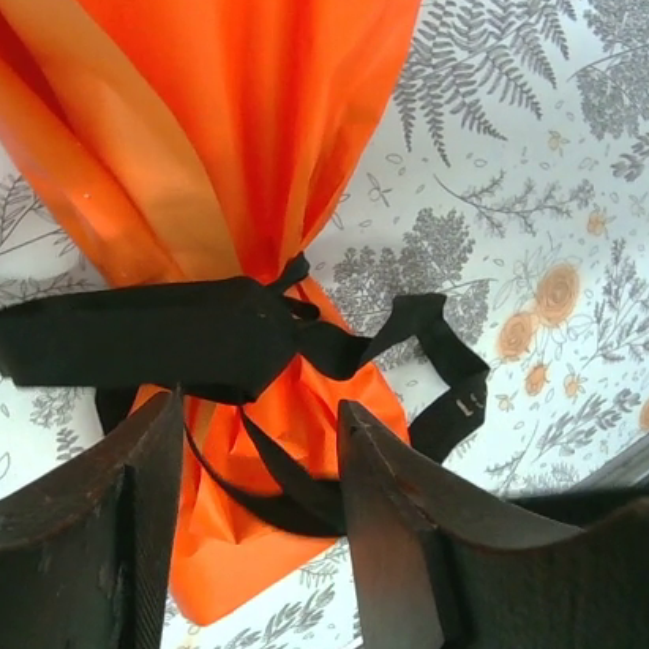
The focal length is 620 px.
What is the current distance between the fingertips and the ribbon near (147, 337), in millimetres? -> 75
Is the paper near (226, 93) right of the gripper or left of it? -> left
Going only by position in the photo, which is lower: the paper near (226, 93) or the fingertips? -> the fingertips
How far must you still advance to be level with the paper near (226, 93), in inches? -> 4.7
